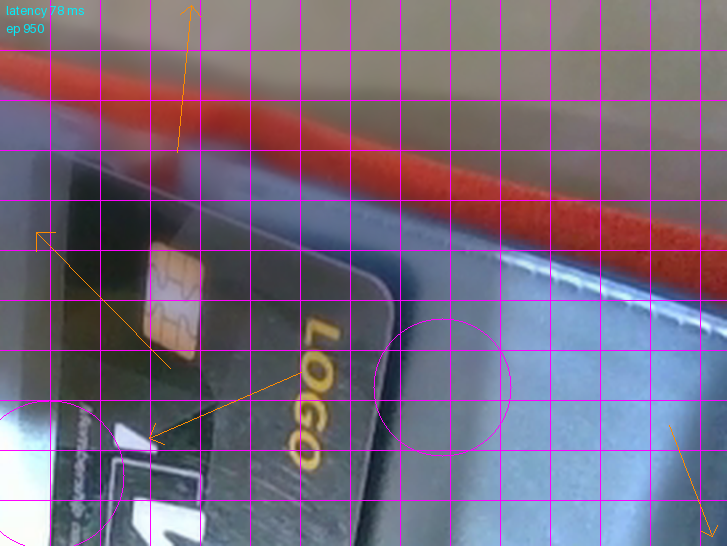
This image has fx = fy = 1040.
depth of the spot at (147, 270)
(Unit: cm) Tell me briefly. Looks like 11.5 cm.
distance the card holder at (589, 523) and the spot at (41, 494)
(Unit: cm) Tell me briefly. Looks like 7.6 cm.
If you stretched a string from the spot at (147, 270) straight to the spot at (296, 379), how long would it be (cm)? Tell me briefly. Around 2.3 cm.
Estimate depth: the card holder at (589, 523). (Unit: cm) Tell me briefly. 9.3 cm or so.
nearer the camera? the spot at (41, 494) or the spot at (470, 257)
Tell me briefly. It's the spot at (470, 257).
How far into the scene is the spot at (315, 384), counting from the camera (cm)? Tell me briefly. About 10.5 cm from the camera.
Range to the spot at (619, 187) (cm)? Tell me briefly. 9.4 cm.
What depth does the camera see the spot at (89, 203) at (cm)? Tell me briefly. It's 12.0 cm away.
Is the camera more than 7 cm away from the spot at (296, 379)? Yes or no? yes
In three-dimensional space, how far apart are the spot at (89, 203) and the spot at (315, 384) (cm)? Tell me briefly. I get 3.7 cm.
